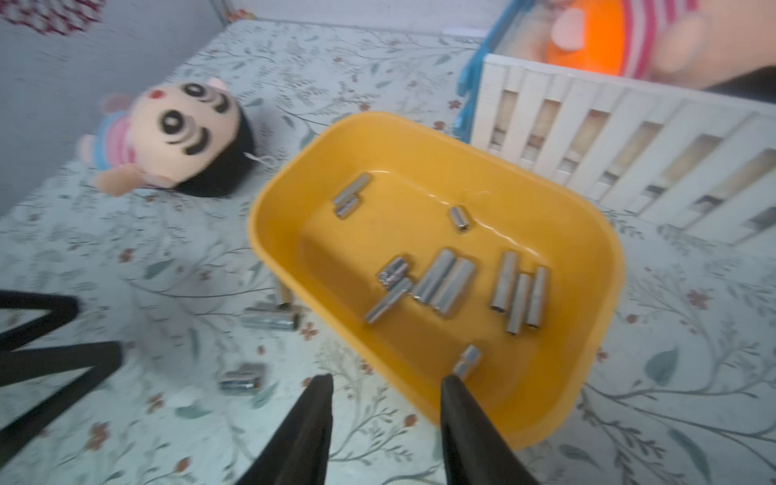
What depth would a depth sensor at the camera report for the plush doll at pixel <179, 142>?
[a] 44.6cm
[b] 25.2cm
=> [b] 25.2cm
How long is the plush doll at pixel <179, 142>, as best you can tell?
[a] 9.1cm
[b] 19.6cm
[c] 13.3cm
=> [b] 19.6cm
